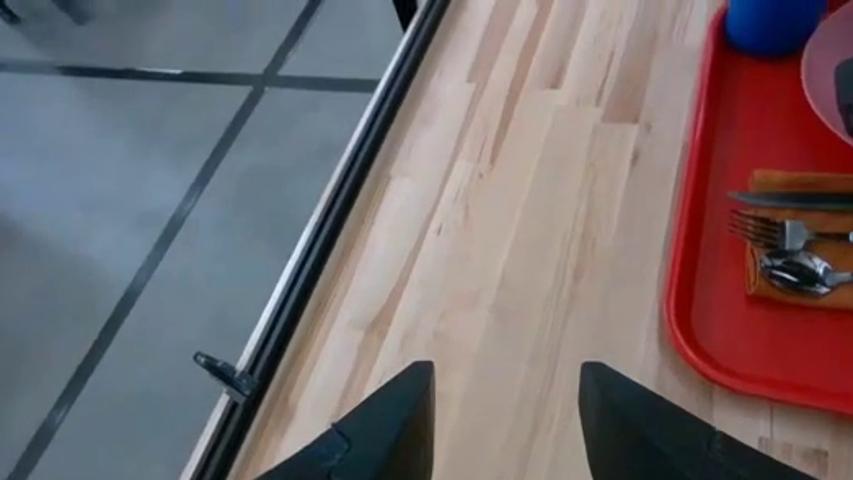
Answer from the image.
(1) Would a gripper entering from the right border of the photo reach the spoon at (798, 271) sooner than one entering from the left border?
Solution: yes
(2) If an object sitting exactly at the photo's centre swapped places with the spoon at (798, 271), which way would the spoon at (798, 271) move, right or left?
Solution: left
